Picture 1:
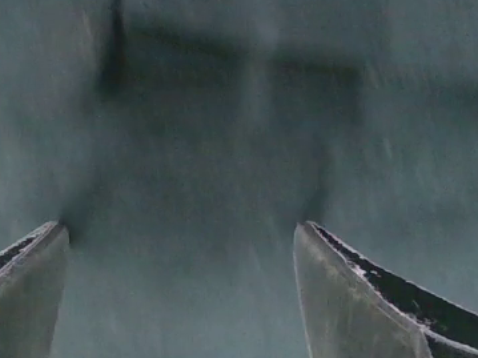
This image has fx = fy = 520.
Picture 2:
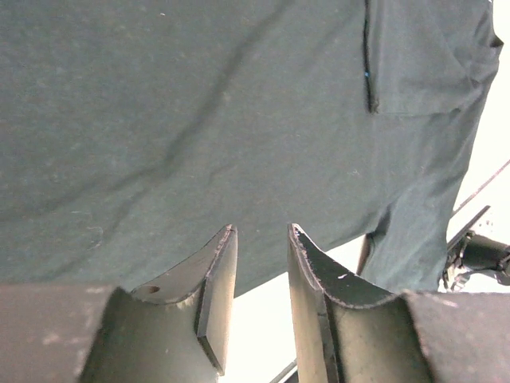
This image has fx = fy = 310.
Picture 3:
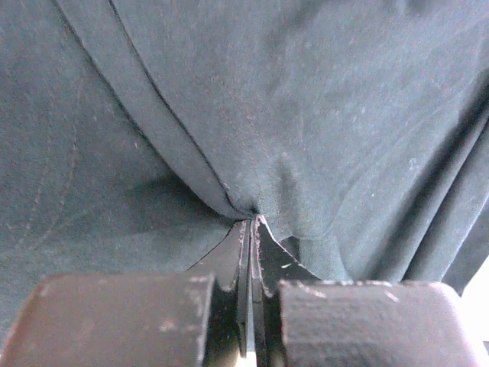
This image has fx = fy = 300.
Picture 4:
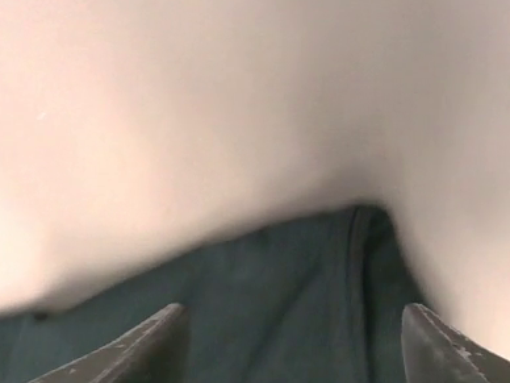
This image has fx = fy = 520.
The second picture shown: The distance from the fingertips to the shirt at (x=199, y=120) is thirteen centimetres.
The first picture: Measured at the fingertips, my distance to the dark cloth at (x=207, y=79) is five centimetres.
